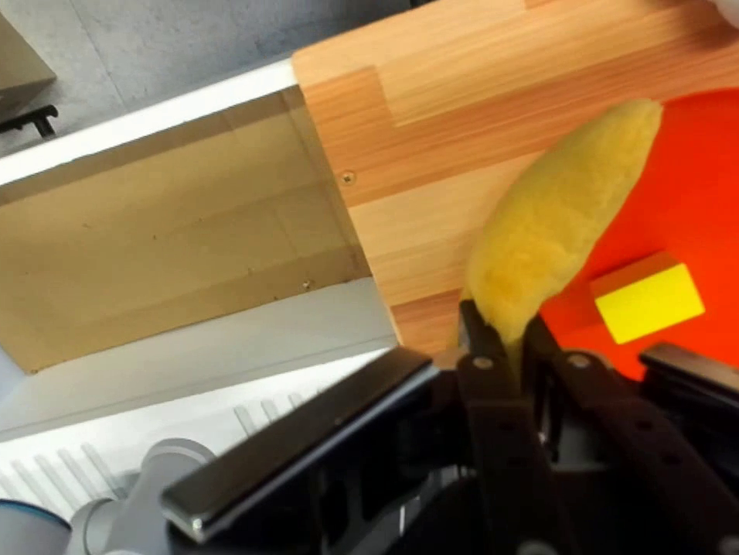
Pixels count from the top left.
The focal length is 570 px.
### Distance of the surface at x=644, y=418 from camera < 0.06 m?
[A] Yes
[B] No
[B]

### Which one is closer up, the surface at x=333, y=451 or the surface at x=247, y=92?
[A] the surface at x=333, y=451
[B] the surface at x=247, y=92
[A]

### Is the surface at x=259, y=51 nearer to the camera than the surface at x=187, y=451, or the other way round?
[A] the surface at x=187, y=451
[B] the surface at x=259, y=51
[A]

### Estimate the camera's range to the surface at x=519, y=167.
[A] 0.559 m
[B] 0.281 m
[B]

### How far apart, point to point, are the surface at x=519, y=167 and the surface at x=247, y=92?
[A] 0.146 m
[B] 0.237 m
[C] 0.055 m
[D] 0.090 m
[A]

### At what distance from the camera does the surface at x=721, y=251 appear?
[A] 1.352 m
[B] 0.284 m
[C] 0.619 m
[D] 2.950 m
[B]

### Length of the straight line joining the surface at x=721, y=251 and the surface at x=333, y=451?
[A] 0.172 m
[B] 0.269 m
[B]

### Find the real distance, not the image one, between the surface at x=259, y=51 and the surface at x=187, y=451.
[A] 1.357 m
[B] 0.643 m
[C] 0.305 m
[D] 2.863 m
[B]

